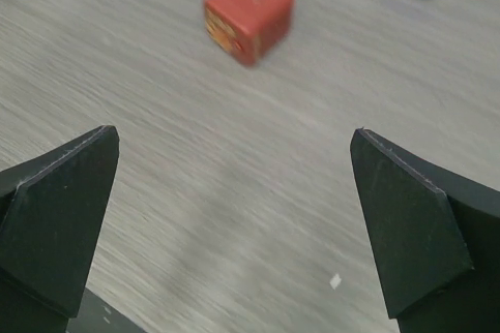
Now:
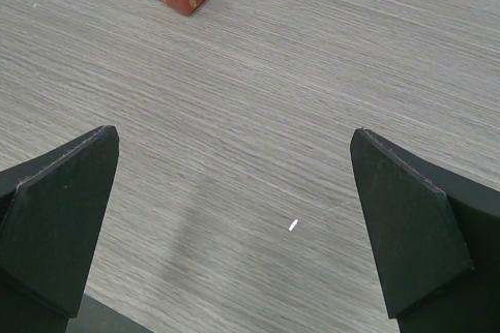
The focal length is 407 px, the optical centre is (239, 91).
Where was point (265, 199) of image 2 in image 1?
[310, 252]
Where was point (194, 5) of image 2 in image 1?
[257, 60]
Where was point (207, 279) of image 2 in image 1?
[251, 324]
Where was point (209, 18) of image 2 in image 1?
[269, 72]
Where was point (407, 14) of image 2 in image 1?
[455, 87]
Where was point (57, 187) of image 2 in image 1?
on the gripper
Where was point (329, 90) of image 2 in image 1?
hidden
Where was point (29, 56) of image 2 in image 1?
[99, 90]
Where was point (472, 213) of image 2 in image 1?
on the gripper
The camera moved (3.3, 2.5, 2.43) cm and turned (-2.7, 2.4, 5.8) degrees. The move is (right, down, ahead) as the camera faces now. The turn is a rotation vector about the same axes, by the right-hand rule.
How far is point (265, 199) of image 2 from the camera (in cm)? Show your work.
Match in image 1: (310, 252)
Lens distortion: small
Without the rotation = (310, 252) rotated by (2.7, -2.4, -5.8) degrees = (306, 222)
Disparity in x = 306 - 265 = 41 px
Pixels from centre = 306 - 239 = 67 px
Depth = (focal length × move right - pixels from centre × move ahead) / disparity = (407 × 3.3 - 67 × 2.43) / 41 = (1343.1 - 162.81) / 41 = 1180.29 / 41 = 28.8 cm
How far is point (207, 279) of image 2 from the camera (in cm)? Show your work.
Match in image 1: (251, 324)
Lens distortion: small
Without the rotation = (251, 324) rotated by (2.7, -2.4, -5.8) degrees = (256, 297)
Disparity in x = 256 - 207 = 49 px
Pixels from centre = 256 - 239 = 17 px
Depth = (focal length × move right - pixels from centre × move ahead) / disparity = (407 × 3.3 - 17 × 2.43) / 49 = (1343.1 - 41.31) / 49 = 1301.79 / 49 = 26.6 cm
